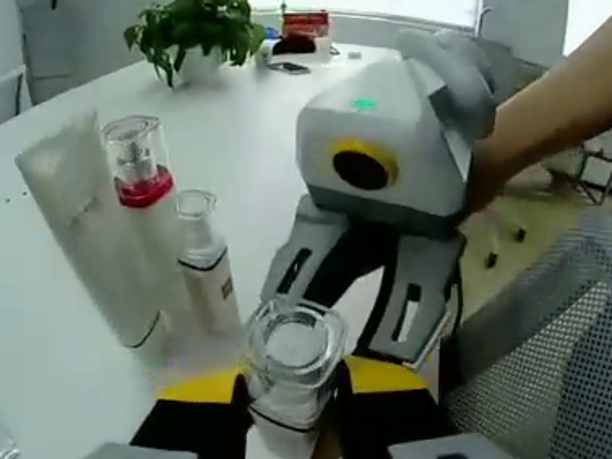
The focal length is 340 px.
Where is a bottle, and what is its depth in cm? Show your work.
Position in the image: (205, 253)
Endpoints: (181, 267), (227, 257)
Span in the image = sqrt((227 - 181)^2 + (267 - 257)^2) = 47 px
Actual span: about 3.1 cm
Distance = focal length * actual span / span in the image = 340 * 3.1 / 47 = 22.4 cm
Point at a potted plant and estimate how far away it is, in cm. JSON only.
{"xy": [205, 28], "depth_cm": 76.9}
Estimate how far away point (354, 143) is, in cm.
12.0
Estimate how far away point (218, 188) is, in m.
0.446
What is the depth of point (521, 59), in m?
1.765
